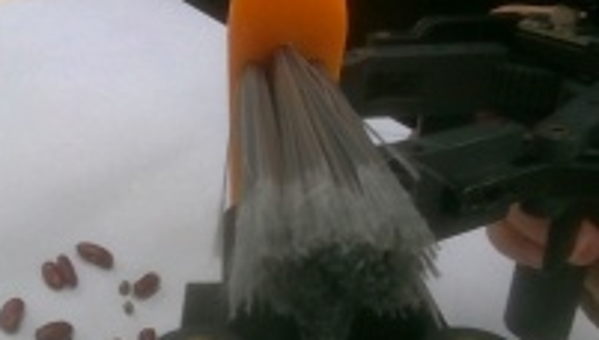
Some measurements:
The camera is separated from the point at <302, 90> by 9.9 cm.
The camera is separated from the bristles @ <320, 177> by 8.1 cm.
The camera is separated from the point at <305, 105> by 9.5 cm.
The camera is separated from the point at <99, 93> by 39.5 cm.
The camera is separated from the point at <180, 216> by 32.9 cm.
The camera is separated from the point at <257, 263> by 7.7 cm.
